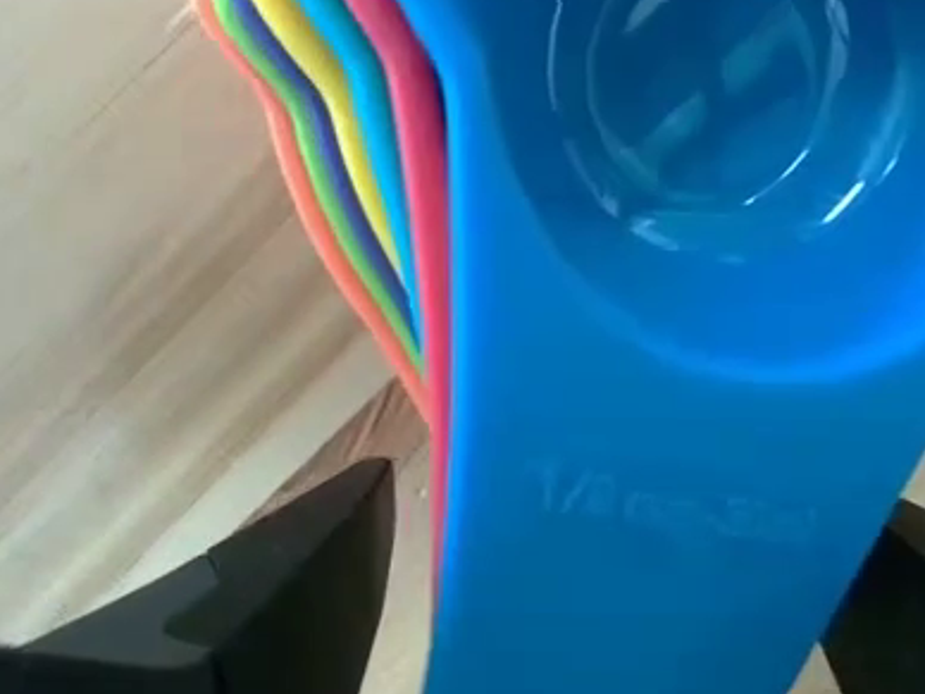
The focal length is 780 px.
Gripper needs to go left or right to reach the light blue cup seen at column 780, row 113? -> From what I can see, right.
